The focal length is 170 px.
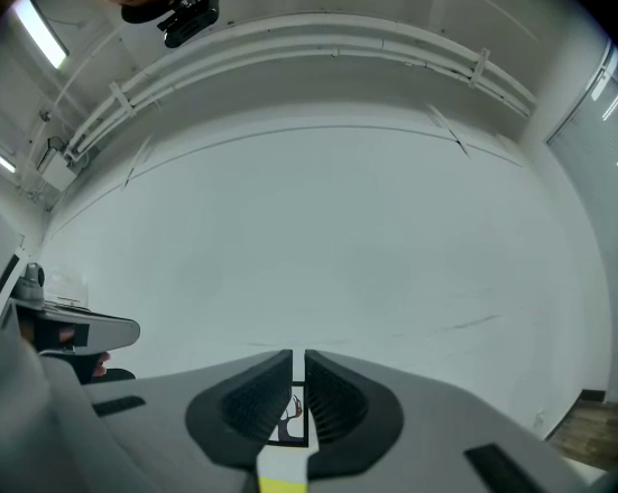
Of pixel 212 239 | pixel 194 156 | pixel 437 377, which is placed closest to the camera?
pixel 437 377

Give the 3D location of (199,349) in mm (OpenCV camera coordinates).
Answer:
(-397, 366, 474)

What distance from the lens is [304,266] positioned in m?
0.584

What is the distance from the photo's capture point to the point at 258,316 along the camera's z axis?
1.702ft

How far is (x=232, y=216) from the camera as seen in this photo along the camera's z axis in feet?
2.266

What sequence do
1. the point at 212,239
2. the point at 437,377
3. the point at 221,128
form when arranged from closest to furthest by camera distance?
the point at 437,377, the point at 212,239, the point at 221,128

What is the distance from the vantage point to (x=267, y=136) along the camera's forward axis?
0.918m

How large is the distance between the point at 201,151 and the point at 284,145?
568 mm

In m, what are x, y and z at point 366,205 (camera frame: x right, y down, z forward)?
(0.233, -0.169, 0.675)

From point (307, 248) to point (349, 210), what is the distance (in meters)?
0.232

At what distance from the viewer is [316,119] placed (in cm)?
96.9

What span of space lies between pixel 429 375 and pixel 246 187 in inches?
41.29

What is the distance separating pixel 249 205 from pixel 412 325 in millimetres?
778

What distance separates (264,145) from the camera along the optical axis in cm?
88.1

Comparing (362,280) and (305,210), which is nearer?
(362,280)

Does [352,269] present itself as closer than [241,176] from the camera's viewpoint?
Yes

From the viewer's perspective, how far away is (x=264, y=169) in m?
0.794

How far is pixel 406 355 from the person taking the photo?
0.442 m

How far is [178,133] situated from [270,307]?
1673 mm

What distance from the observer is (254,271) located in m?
0.585

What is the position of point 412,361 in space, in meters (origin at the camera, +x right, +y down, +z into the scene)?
(0.343, 0.362, 0.432)

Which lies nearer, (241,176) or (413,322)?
(413,322)

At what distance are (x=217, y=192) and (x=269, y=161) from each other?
0.305m
